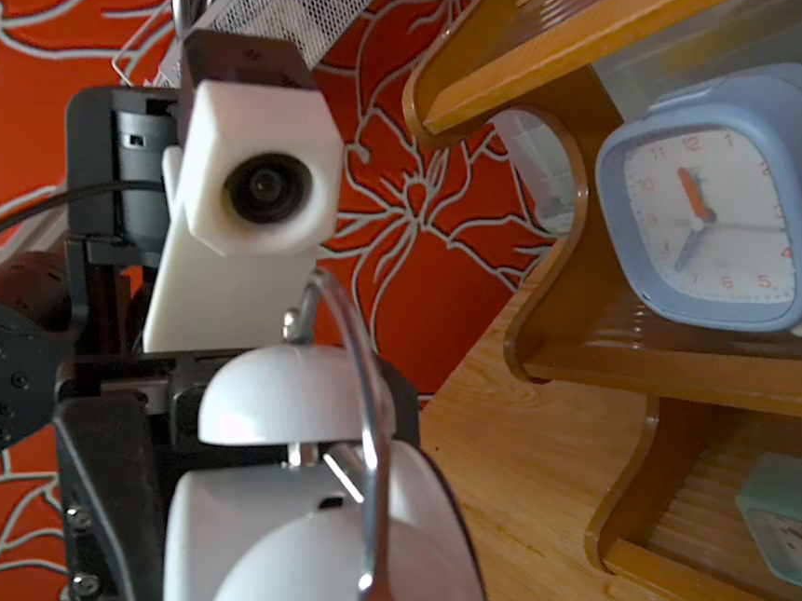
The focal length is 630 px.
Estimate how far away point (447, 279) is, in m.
0.79
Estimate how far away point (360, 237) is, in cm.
74.2
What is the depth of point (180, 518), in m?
0.10
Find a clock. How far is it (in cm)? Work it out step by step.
Position in the image: (730, 176)
Edges: (706, 83), (777, 330)
Size in pixels = √((777 - 706)² + (330 - 83)²) = 257 px
Physical size ≈ 9.2 cm
Distance from the camera = focal length × physical size / size in pixels = 630 × 9.2 / 257 = 22.6 cm
